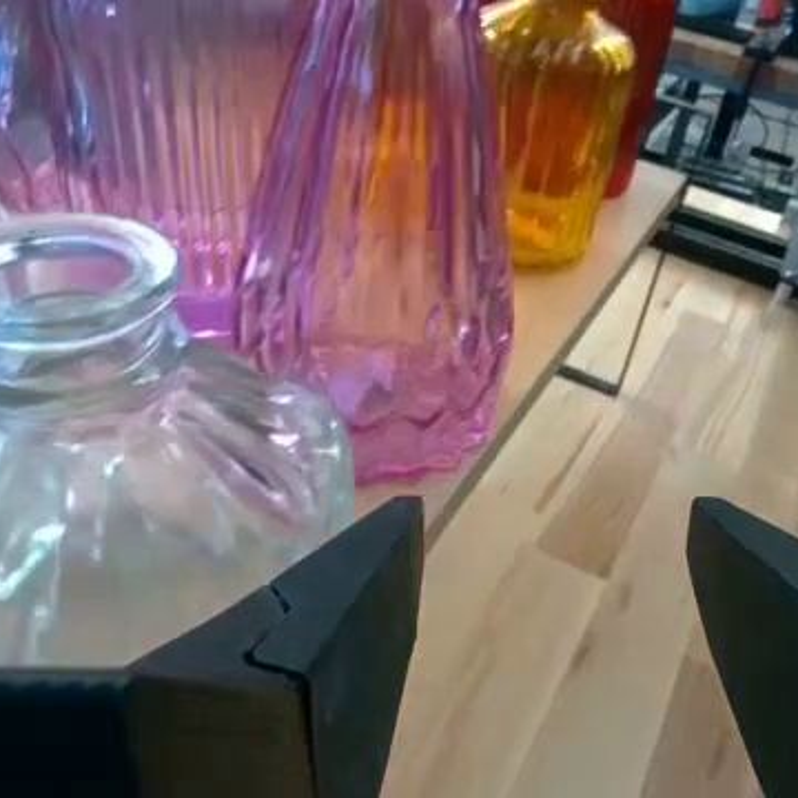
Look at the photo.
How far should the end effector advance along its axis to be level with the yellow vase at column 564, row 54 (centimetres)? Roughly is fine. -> 15 cm
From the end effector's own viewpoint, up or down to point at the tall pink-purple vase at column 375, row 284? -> up
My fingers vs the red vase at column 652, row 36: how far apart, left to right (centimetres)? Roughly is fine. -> 5 cm to the right
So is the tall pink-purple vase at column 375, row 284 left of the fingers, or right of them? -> left
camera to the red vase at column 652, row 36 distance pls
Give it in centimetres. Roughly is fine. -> 29 cm
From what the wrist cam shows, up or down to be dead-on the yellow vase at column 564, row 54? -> up
